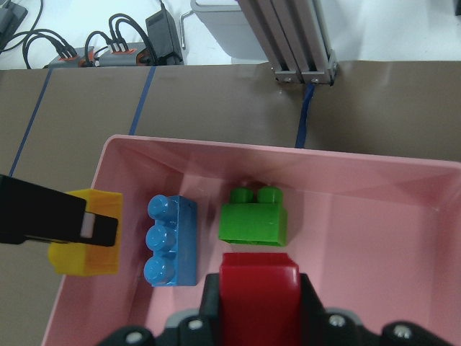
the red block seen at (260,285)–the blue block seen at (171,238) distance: 8.9 inches
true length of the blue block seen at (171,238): 3.6 inches
